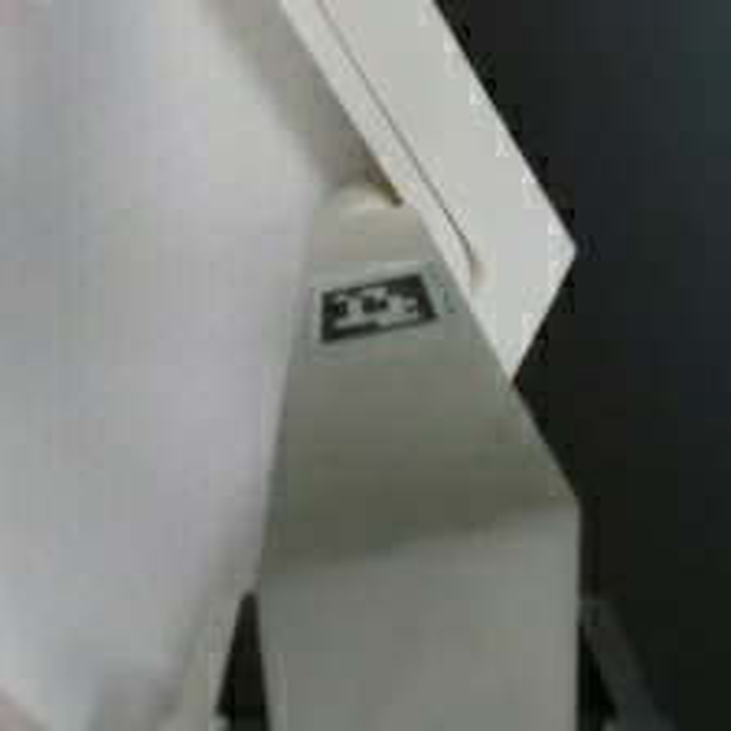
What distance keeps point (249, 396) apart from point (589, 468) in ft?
0.440

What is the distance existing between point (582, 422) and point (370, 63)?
0.119 metres

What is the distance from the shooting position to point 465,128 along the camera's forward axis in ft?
0.492

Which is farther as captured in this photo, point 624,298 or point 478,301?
point 624,298

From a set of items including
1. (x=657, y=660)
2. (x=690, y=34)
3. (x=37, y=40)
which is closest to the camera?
(x=37, y=40)

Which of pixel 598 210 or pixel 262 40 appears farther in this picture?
pixel 598 210

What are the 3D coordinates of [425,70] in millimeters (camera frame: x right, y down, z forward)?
(16, -46, 146)

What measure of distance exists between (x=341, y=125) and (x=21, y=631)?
15.6 cm

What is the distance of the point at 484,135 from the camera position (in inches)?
5.95

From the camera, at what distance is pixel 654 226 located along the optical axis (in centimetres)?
19.2

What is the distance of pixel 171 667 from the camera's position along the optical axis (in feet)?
0.649

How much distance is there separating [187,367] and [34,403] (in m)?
0.051

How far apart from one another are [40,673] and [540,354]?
19.9cm

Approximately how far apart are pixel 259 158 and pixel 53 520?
10.3cm

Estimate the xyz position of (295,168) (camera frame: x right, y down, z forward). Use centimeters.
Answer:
(-2.5, -3.6, 17.2)

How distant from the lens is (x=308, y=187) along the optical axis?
173mm

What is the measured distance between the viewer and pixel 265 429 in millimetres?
185

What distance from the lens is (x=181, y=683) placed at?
199 mm

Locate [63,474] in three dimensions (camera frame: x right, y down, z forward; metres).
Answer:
(-0.107, 0.023, 0.181)

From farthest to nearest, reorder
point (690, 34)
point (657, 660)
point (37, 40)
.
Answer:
point (657, 660) → point (690, 34) → point (37, 40)

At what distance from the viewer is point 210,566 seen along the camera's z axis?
0.631ft

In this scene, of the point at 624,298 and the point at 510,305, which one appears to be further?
the point at 624,298

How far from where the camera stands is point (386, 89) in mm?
145
